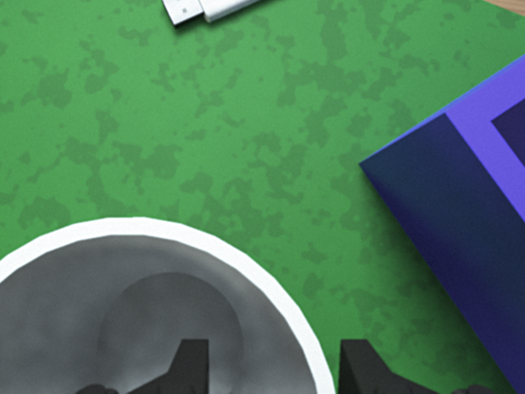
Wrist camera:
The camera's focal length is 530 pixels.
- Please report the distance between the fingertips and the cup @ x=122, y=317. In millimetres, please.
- 72 millimetres
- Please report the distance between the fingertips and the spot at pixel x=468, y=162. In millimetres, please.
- 65 millimetres
